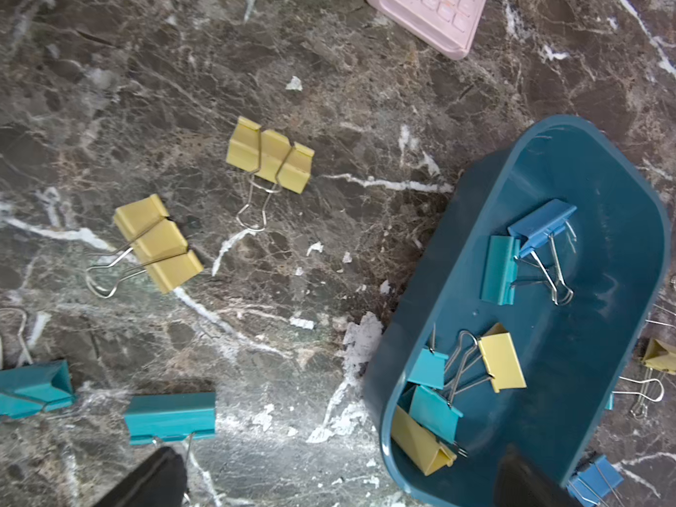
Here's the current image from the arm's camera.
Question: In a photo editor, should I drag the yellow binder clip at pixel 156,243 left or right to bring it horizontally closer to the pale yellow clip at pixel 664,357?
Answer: Right.

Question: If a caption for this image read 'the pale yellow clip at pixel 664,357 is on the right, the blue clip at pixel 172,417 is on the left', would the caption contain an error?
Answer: No.

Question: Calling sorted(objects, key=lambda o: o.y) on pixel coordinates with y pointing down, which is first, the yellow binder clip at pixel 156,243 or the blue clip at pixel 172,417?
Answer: The yellow binder clip.

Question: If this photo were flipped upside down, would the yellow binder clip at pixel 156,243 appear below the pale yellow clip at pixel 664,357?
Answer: Yes.

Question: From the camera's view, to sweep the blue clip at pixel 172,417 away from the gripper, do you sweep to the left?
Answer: Yes.

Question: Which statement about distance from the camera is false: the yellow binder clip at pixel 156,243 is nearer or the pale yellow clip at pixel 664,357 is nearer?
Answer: The pale yellow clip is nearer.

